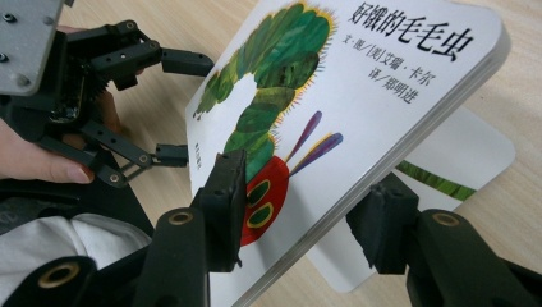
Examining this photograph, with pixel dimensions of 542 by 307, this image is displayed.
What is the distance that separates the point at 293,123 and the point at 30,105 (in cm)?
17.0

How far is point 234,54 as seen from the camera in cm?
19.8

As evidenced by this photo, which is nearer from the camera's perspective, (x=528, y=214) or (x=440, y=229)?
(x=440, y=229)

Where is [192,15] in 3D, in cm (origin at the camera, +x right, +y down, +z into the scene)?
(-7.5, -13.4, 26.7)

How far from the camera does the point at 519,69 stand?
0.502 ft

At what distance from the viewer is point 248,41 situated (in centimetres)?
18.6

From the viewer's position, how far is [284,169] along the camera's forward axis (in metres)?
0.10

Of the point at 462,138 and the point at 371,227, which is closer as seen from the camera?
the point at 371,227

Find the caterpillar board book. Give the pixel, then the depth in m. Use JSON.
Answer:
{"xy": [332, 108], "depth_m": 0.091}

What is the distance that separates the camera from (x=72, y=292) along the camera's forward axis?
0.163ft

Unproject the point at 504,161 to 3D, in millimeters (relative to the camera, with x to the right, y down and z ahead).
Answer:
(128, 4, 151)

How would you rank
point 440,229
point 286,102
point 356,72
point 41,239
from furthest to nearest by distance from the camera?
point 41,239 > point 286,102 > point 356,72 > point 440,229

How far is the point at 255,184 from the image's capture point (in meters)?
0.11

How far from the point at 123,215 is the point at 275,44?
30.0 centimetres

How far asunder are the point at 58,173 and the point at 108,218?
6.52 inches

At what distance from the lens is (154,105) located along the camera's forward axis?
0.28 meters

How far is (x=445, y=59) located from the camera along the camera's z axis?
0.211ft

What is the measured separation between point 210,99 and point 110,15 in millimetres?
229
